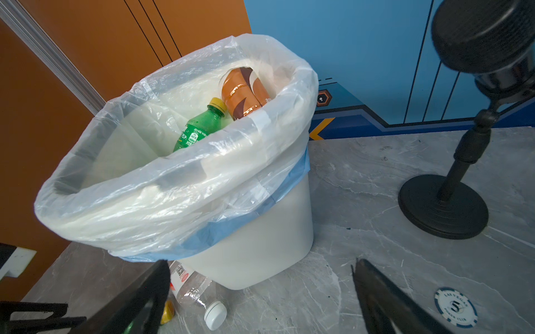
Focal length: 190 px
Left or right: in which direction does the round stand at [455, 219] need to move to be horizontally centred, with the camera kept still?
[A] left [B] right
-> [A]
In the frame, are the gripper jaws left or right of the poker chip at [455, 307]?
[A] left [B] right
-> [A]
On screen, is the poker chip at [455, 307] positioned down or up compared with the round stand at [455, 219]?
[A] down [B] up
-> [A]
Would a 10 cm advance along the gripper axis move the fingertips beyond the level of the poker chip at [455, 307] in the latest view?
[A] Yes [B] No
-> [A]
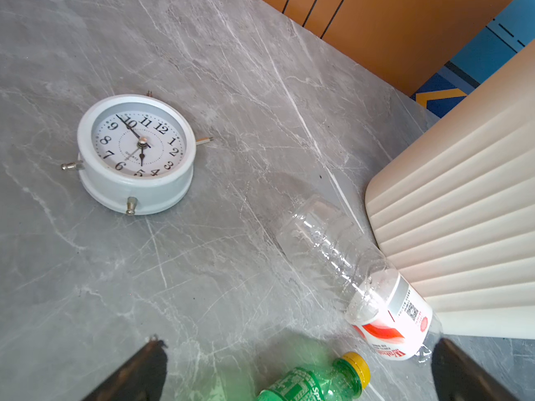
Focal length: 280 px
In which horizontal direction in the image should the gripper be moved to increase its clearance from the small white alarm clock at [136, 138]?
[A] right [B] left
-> [A]
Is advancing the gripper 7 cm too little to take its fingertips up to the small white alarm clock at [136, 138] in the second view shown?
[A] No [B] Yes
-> [B]
